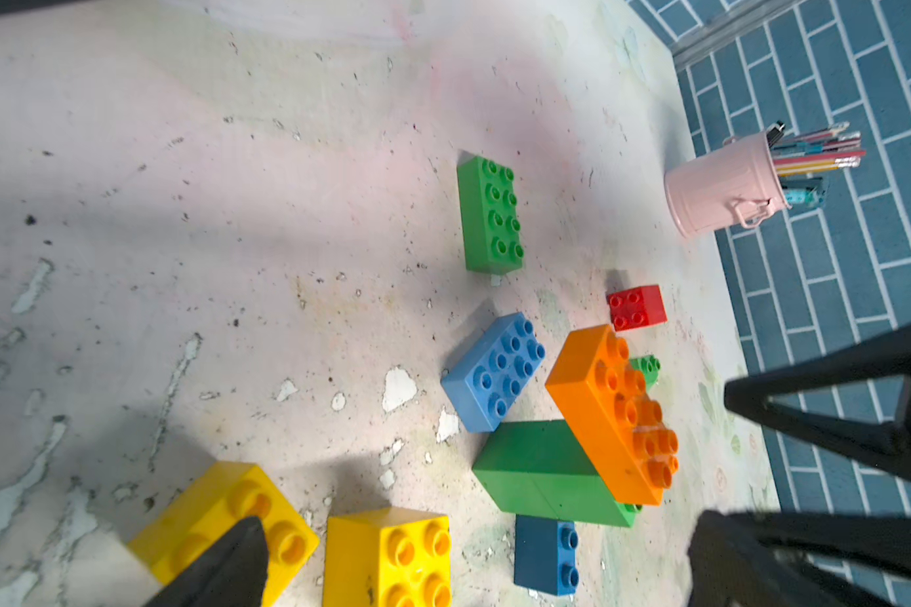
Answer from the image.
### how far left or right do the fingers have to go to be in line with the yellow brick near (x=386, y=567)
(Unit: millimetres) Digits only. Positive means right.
-31

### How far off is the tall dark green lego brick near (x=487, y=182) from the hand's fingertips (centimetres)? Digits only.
20.1

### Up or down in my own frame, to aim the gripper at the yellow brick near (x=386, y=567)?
down

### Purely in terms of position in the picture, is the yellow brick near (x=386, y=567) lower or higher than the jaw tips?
lower

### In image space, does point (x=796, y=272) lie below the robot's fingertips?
no

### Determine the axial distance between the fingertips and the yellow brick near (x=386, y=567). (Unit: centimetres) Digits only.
2.8

